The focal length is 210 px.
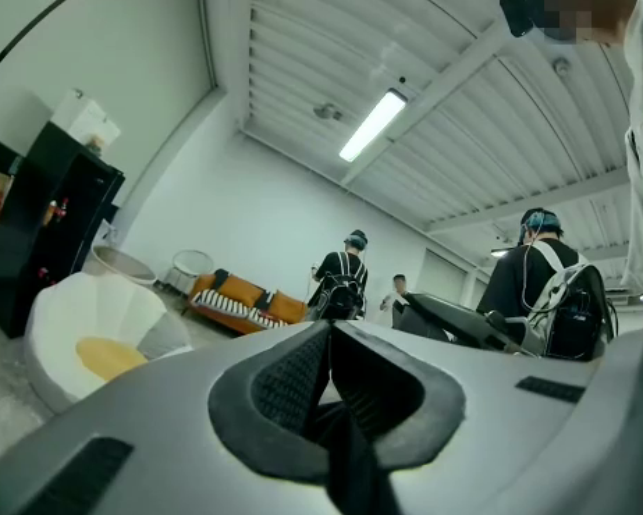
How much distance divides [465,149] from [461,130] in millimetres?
283

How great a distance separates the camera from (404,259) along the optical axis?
3.820 m

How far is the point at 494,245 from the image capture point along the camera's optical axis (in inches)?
133.07

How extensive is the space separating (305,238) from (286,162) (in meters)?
1.351

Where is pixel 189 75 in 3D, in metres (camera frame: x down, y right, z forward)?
(-1.801, -1.408, 1.461)

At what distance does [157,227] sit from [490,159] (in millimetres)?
4085

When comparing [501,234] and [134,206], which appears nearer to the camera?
[134,206]

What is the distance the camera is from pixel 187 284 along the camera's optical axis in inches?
110.69

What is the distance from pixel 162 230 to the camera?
2455 mm

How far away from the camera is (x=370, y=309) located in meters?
3.587

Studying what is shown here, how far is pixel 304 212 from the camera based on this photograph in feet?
10.950

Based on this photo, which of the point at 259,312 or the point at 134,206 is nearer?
the point at 134,206

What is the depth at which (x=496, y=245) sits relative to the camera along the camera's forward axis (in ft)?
11.019

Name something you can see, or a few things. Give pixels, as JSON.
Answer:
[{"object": "thin black strap", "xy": [361, 489]}]

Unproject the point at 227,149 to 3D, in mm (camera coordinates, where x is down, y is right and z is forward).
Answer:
(-1713, -1567, 2975)

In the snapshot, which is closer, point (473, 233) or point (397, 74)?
point (397, 74)

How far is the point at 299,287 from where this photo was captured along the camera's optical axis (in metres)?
3.290

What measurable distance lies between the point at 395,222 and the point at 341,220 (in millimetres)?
1119
